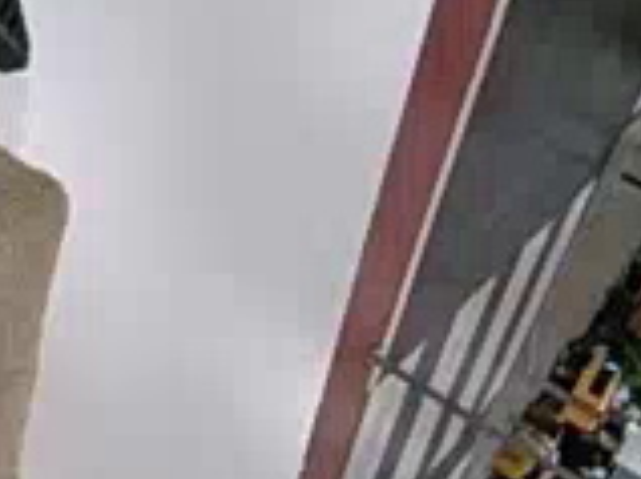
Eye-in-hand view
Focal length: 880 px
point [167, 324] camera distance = 0.472m
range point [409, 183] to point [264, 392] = 2.878m
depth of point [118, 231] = 0.395m
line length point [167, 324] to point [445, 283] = 4.033m
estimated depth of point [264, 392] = 0.638m
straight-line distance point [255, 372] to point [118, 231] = 0.234m
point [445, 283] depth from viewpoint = 4.436m
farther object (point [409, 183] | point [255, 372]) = point [409, 183]
